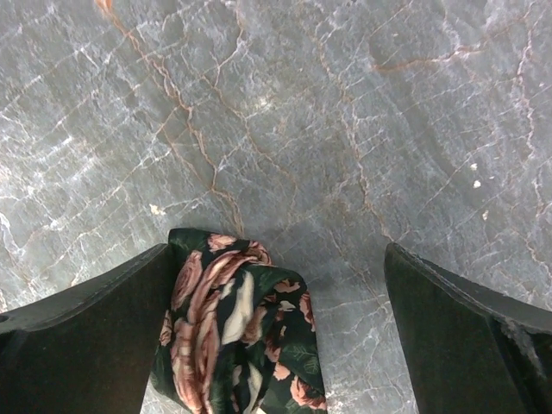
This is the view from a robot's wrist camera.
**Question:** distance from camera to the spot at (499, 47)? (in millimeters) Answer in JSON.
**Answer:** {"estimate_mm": 143}

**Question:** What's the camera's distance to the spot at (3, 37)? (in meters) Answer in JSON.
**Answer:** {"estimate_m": 0.149}

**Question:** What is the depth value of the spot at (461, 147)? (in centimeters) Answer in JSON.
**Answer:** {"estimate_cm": 14.8}

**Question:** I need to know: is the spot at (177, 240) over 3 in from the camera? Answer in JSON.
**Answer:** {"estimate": true}

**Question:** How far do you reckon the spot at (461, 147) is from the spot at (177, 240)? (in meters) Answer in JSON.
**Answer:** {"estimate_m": 0.119}

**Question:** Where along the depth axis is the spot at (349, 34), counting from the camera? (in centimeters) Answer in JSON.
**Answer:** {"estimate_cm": 14.5}

